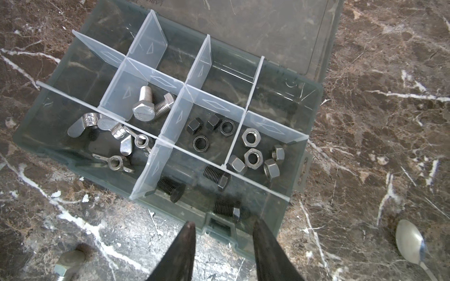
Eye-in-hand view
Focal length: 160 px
Input: My hand camera: how far up or down to the silver screw at 163,106 from my aim?
Output: up by 0.03 meters
Input: To get the tool pointing straight at the small black hex nut at 196,124, which way do I go and by how much?
Output: left by 0.03 meters, up by 0.01 meters
Input: How much does the wrist need to advance for the fingertips to be even with the small black hex nut at 196,124?
Output: approximately 0.13 meters
Input: Figure out whether the spoon at 410,241 lies left or right of the hand.
Output: right
Input: Exercise: find the lateral displacement from the fingertips to the silver screw at 163,106.
Output: left by 0.08 meters
Input: Find the depth of the silver screw at 163,106.
Output: approximately 0.21 meters
